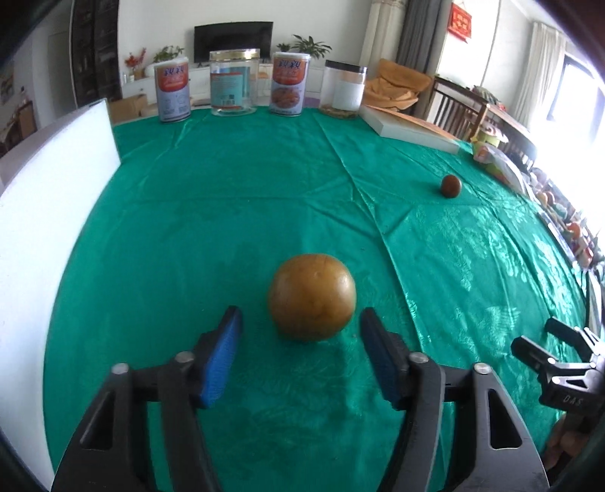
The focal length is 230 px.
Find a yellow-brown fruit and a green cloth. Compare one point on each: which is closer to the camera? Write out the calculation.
Yellow-brown fruit: at (312, 297), depth: about 10.1 cm
Green cloth: at (235, 197), depth: about 20.5 cm
Depths: 10.1 < 20.5
Closer: yellow-brown fruit
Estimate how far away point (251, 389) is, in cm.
10.7
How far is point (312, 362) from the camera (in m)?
0.121
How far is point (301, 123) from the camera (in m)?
0.347
